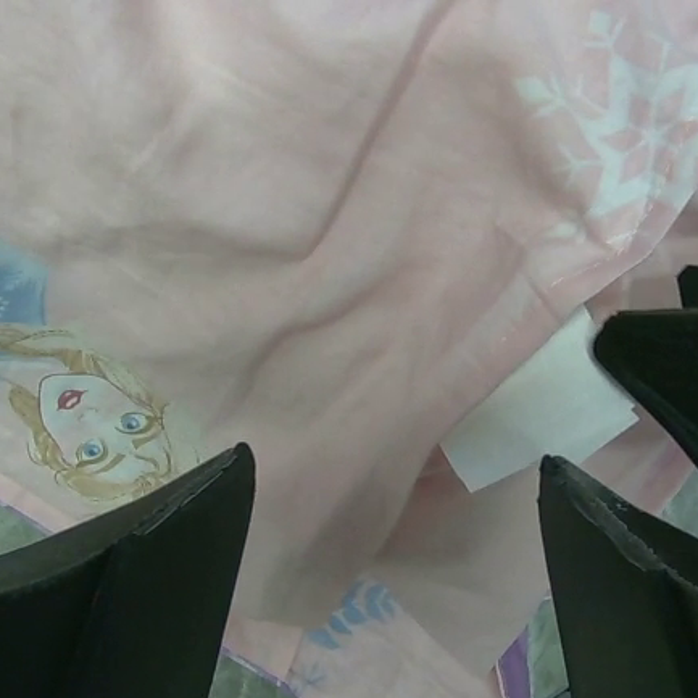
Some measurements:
Q: To nudge the white snowflake with the gripper, which way should the gripper head, right or left, from the camera's view?
A) right B) left
A: A
Q: Would you be wrong to say the white snowflake is in neither the centre nor the right of the picture?
A) no B) yes
A: B
